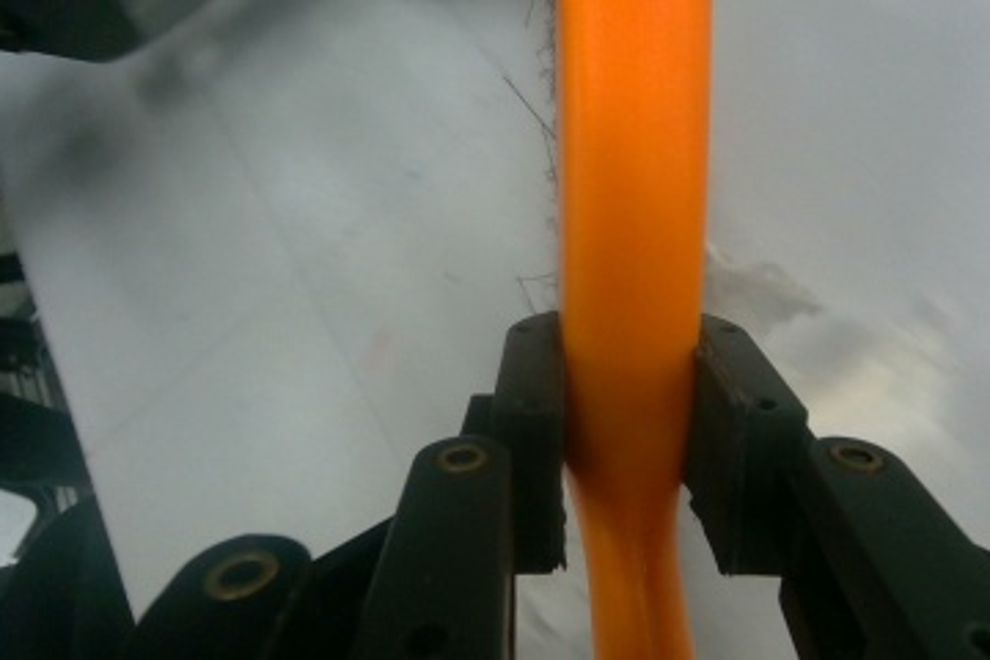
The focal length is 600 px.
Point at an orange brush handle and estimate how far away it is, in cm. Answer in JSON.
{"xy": [631, 42], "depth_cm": 8.1}
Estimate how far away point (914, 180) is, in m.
0.145
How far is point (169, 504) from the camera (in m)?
0.195
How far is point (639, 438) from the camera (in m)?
0.091
